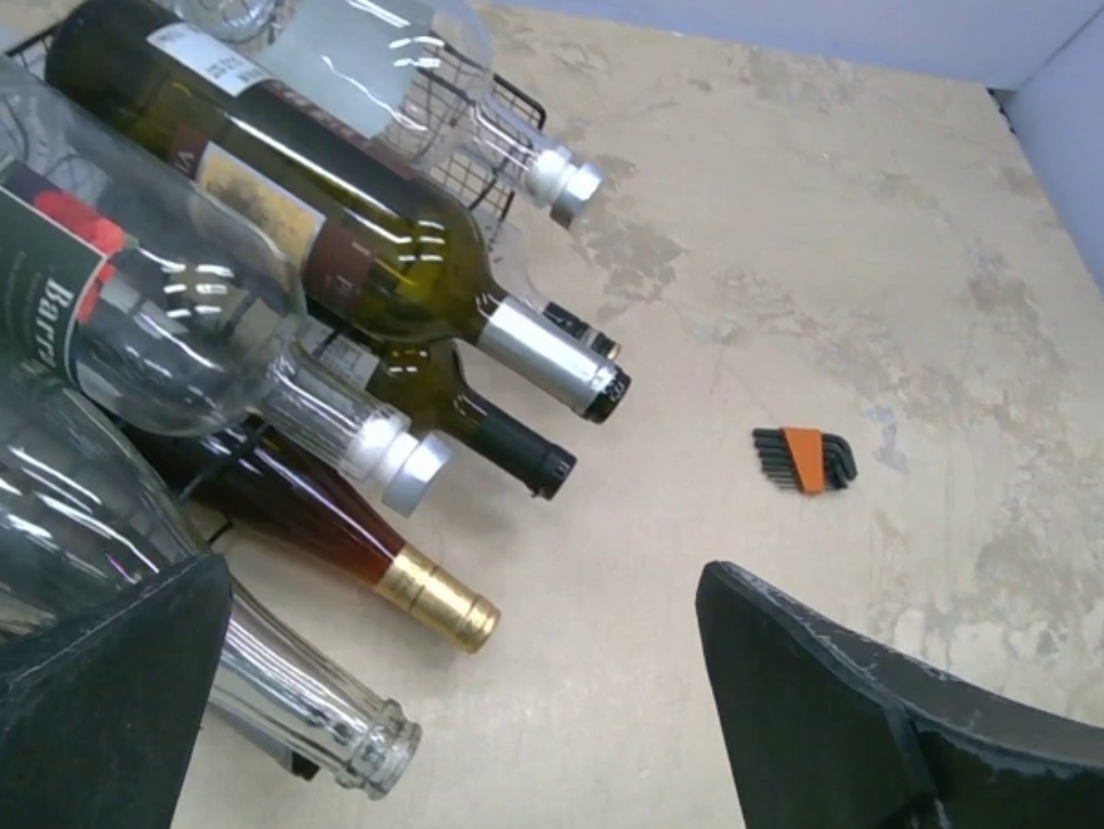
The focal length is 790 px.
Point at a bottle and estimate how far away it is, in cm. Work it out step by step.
Position in the image: (146, 296)
Opposite edges: (76, 386), (204, 198)
Apparent span = sqrt((204 - 76)**2 + (386 - 198)**2) = 227 px
True span ~ 8.4 cm
Depth = focal length * true span / apparent span = 790 * 8.4 / 227 = 29.2 cm
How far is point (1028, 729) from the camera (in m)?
0.07
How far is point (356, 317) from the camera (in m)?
0.35
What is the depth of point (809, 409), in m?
0.60
